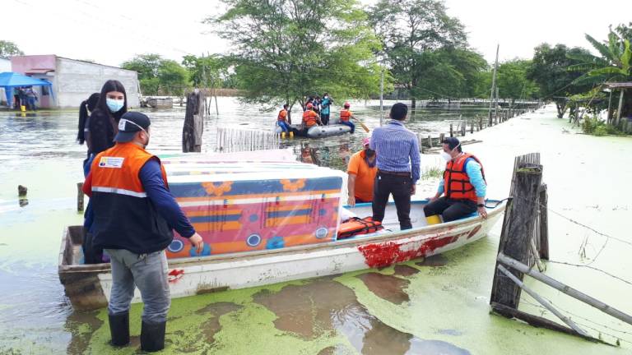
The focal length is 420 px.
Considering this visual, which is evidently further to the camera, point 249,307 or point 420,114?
point 420,114

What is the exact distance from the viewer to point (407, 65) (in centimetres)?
5316

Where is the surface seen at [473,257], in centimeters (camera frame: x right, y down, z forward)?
(210, 107, 556)

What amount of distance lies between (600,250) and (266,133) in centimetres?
952

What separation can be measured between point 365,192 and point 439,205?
1.04 meters

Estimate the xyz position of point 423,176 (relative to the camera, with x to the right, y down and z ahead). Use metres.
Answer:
(2.80, -0.03, 10.88)

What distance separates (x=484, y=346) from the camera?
11.7ft

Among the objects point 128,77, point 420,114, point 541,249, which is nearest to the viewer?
point 541,249

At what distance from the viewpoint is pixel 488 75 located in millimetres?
68438

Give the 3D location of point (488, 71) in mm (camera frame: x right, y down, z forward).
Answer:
(29014, -17935, 70312)

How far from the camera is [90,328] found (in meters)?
3.64

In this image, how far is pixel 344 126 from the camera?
2208 centimetres

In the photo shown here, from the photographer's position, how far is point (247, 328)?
3730 mm

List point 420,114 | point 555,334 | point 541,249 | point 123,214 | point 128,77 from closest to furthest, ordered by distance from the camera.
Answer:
1. point 123,214
2. point 555,334
3. point 541,249
4. point 128,77
5. point 420,114

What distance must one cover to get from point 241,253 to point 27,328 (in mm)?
1962

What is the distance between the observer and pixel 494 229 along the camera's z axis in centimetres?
668

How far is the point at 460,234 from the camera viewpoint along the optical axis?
216 inches

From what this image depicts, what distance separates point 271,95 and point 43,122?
1421 cm

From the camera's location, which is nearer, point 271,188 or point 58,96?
point 271,188

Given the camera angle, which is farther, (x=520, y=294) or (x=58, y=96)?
(x=58, y=96)

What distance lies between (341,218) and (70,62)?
35.9 metres

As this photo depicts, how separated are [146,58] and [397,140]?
7263 cm

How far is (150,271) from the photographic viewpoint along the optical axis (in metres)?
2.97
